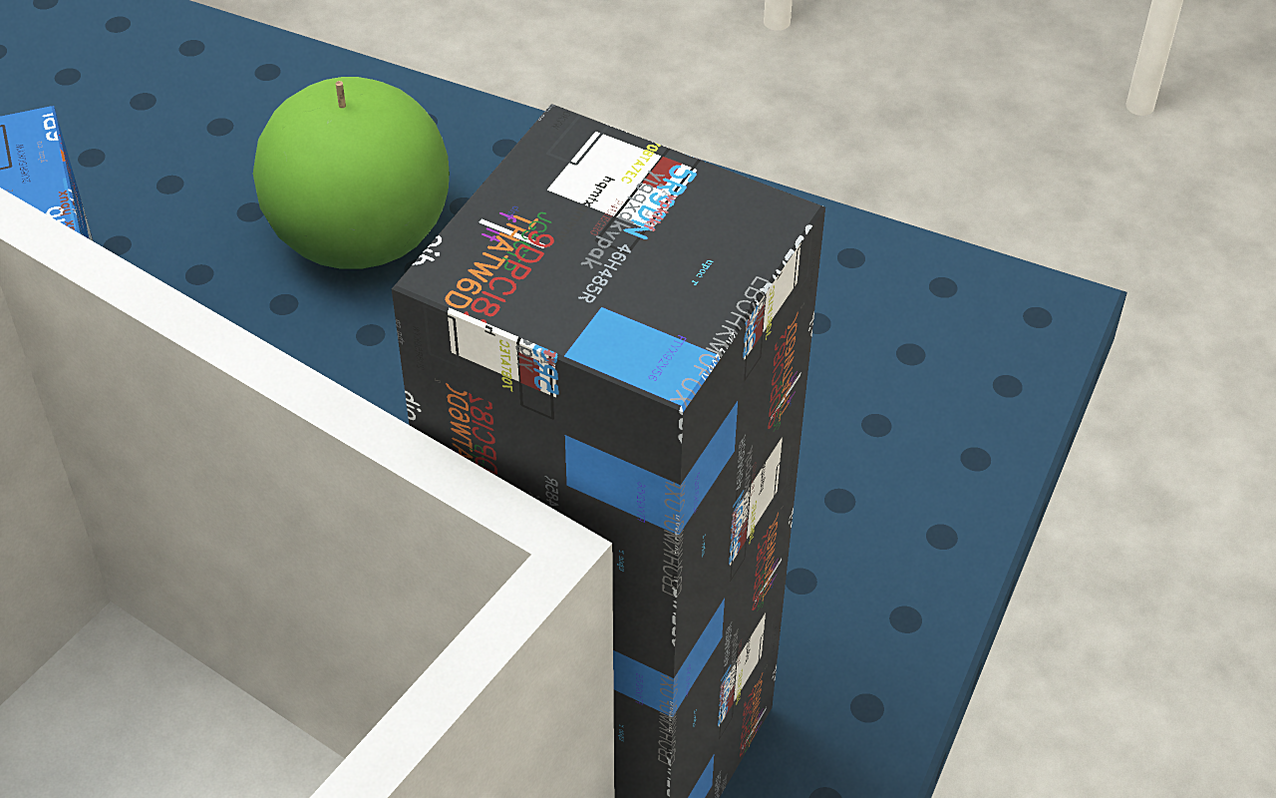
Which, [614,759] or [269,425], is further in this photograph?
[614,759]

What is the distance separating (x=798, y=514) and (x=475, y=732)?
252mm

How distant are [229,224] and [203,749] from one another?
0.225 meters

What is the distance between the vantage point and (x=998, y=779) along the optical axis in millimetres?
1507

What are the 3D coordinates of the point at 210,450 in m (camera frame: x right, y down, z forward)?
(-0.109, 0.013, 0.507)

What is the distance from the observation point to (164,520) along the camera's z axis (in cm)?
55.7

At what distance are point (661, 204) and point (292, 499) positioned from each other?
125 mm

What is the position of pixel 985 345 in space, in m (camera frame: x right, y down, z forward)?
(0.123, -0.019, 0.706)

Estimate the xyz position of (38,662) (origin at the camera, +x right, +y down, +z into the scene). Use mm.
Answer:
(-184, 81, 613)

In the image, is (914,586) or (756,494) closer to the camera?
(756,494)

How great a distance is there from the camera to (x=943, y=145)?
6.423ft

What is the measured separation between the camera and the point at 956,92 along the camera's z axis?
200.8 cm

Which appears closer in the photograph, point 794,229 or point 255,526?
point 794,229

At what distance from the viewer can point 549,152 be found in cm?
45.6

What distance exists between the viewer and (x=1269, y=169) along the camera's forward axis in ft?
6.358

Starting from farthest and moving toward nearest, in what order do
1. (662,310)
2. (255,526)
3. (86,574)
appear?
(86,574)
(255,526)
(662,310)

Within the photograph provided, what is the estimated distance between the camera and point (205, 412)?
19.44 inches

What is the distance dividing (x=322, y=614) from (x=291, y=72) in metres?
0.330

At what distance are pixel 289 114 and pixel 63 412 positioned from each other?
180 mm

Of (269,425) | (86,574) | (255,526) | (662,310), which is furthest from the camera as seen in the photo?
(86,574)

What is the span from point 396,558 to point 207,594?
11.5 cm

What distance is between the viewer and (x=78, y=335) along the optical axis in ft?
1.675

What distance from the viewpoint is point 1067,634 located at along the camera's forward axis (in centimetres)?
159.1
